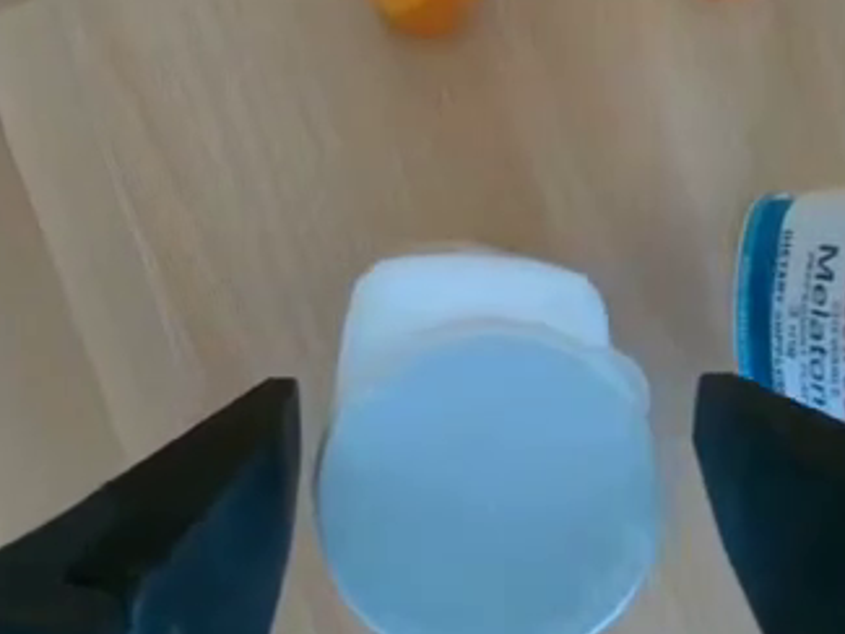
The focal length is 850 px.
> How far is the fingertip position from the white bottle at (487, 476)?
2.7 cm
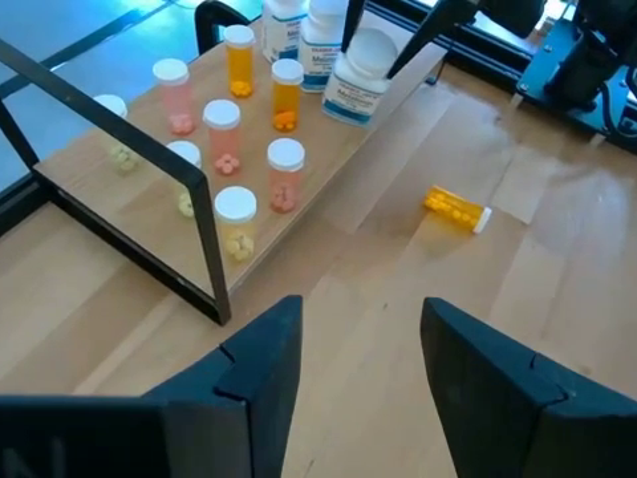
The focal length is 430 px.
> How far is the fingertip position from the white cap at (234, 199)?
19.6 cm
